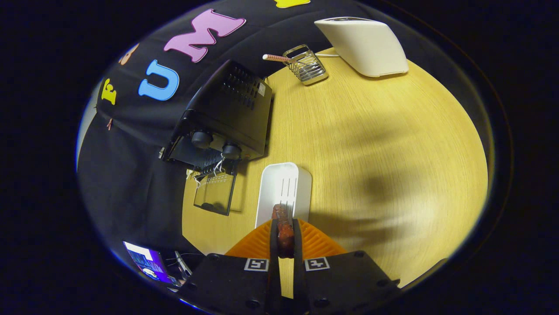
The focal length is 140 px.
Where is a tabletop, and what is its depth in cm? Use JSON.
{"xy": [370, 144], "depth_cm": 18.0}
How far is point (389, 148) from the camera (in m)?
0.159
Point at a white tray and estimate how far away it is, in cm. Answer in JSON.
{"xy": [279, 186], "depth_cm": 24.4}
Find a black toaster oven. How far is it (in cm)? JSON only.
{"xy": [227, 116], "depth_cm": 23.7}
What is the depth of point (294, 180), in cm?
23.2
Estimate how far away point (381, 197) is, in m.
0.147
